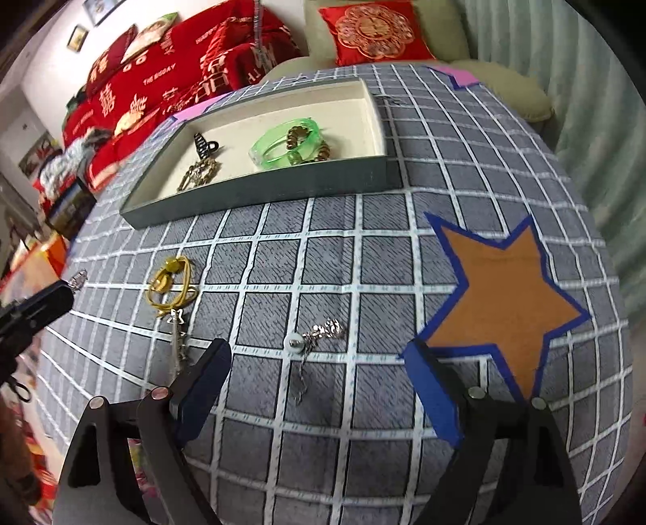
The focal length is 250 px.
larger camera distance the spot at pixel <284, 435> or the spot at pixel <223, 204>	The spot at pixel <223, 204>
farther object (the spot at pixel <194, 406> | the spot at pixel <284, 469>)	The spot at pixel <284, 469>
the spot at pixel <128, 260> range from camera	224 millimeters
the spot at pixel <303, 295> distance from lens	159 millimeters
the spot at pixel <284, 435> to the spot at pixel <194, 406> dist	73 millimeters
